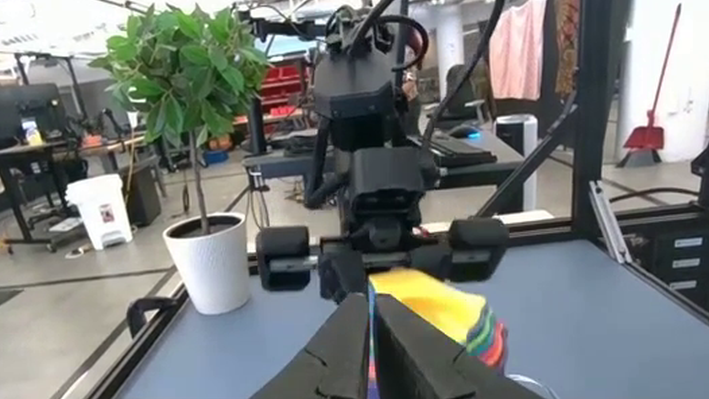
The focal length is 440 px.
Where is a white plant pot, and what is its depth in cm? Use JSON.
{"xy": [210, 256], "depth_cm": 65.8}
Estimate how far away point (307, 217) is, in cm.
367.5
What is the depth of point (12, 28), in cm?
450.8
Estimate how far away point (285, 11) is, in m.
1.202
